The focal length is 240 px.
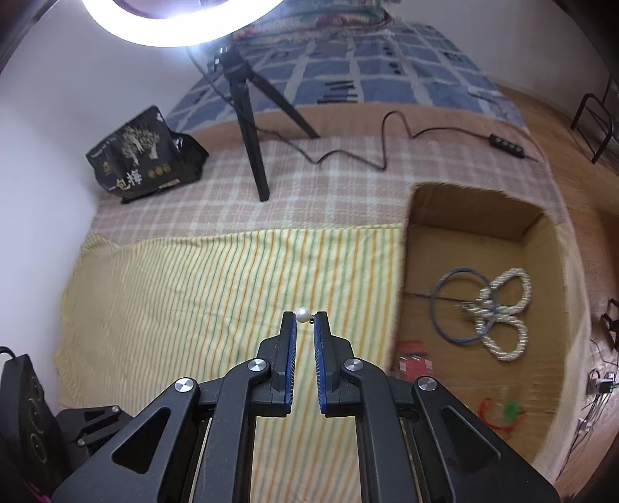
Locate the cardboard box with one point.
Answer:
[402, 279]

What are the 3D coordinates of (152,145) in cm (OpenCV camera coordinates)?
(-24.1, -17.6, 28.9)

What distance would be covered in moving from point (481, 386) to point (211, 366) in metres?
0.279

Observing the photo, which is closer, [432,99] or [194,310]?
[194,310]

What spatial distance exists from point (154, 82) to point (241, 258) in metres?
0.748

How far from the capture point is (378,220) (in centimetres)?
25.5

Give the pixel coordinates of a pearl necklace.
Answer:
(503, 305)

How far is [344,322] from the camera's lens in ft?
0.715

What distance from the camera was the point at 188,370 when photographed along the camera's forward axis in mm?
230

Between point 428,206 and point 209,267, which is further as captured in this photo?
point 209,267

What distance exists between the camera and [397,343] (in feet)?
0.543

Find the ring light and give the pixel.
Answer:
(170,23)

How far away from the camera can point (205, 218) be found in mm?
312

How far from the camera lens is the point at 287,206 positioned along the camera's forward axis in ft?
0.941

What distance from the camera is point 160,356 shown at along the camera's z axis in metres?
0.244

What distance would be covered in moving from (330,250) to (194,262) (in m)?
0.174

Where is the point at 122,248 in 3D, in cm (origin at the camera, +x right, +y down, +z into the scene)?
(-32.1, -1.4, 32.9)

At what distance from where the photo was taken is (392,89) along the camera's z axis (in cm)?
38.1

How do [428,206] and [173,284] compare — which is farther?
[173,284]

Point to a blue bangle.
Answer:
(439, 305)

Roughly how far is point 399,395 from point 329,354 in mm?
32
